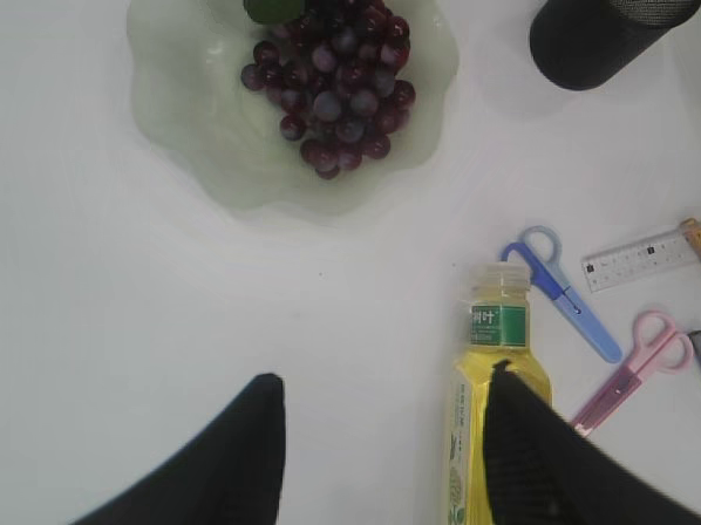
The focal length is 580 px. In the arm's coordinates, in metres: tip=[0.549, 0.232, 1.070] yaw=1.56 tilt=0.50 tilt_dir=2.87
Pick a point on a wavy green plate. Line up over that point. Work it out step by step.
Wavy green plate: at (201, 130)
Spot straight below the gripper: (321, 352)
Gap right in the image ≈ -0.089 m
Gap up in the image ≈ 0.155 m
Image right, in the arm's axes = (cos(yaw), sin(yaw)) = (cos(1.56), sin(1.56)) = (0.011, 1.000)
Image up, in the arm's axes = (-sin(yaw), cos(yaw)) = (-1.000, 0.011)
Move = gap right × image right + gap up × image up = -0.089 × (0.011, 1.000) + 0.155 × (-1.000, 0.011) = (-0.156, -0.087) m
Target = tip + move = (0.549, 0.232) + (-0.156, -0.087) = (0.393, 0.145) m
Distance to move = √((-0.156)² + (-0.087)²) = 0.179 m
Lined up before moving (within 0.02 m)? 0.179 ≥ 0.02, so no
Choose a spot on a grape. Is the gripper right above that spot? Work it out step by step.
Grape: at (334, 99)
Spot straight below the gripper: (321, 352)
Gap right in the image ≈ 0.002 m
Gap up in the image ≈ 0.165 m
Image right, in the arm's axes = (cos(yaw), sin(yaw)) = (cos(1.56), sin(1.56)) = (0.011, 1.000)
Image up, in the arm's axes = (-sin(yaw), cos(yaw)) = (-1.000, 0.011)
Move = gap right × image right + gap up × image up = 0.002 × (0.011, 1.000) + 0.165 × (-1.000, 0.011) = (-0.165, 0.004) m
Target = tip + move = (0.549, 0.232) + (-0.165, 0.004) = (0.384, 0.236) m
Distance to move = √((-0.165)² + 0.004²) = 0.165 m
Lined up (within 0.02 m)? 0.165 ≥ 0.02, so no
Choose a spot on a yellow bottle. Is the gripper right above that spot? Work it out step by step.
Yellow bottle: at (475, 388)
Spot straight below the gripper: (321, 352)
Gap right in the image ≈ 0.100 m
Gap up in the image ≈ -0.021 m
Image right, in the arm's axes = (cos(yaw), sin(yaw)) = (cos(1.56), sin(1.56)) = (0.011, 1.000)
Image up, in the arm's axes = (-sin(yaw), cos(yaw)) = (-1.000, 0.011)
Move = gap right × image right + gap up × image up = 0.100 × (0.011, 1.000) + (-0.021) × (-1.000, 0.011) = (0.022, 0.100) m
Target = tip + move = (0.549, 0.232) + (0.022, 0.100) = (0.571, 0.332) m
Distance to move = √(0.022² + 0.100²) = 0.102 m
Lined up (within 0.02 m)? 0.102 ≥ 0.02, so no
